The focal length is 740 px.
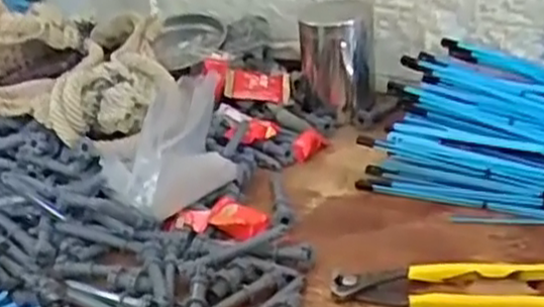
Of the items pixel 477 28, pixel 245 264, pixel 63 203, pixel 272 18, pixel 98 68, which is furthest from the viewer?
pixel 272 18

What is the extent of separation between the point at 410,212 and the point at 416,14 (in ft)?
0.873

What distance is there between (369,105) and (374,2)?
0.128 metres

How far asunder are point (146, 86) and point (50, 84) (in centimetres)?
9.4

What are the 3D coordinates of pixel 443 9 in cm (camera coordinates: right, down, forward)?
(18.5, -15.5, 81.5)

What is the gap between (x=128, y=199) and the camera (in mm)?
654

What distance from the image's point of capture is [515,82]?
737 mm

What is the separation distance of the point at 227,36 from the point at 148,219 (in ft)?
1.119

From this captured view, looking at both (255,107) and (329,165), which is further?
(255,107)

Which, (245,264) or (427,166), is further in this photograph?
(427,166)

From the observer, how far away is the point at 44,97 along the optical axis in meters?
0.715

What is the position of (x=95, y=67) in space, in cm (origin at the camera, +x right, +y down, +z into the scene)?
(-17.3, -8.5, 72.8)

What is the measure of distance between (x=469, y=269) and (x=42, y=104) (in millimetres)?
423

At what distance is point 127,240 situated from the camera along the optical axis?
2.087ft

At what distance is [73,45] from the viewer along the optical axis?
31.77 inches

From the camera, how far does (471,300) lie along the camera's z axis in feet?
1.783

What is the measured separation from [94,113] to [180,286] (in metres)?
0.211

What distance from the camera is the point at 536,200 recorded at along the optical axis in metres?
0.639

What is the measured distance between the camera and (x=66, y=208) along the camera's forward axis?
657 mm

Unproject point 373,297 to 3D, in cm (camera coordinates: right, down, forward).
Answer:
(7.7, 10.9, 56.3)

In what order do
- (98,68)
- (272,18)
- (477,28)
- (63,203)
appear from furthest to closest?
(272,18) → (477,28) → (98,68) → (63,203)

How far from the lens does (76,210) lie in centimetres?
65.7

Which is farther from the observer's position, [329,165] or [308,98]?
[308,98]
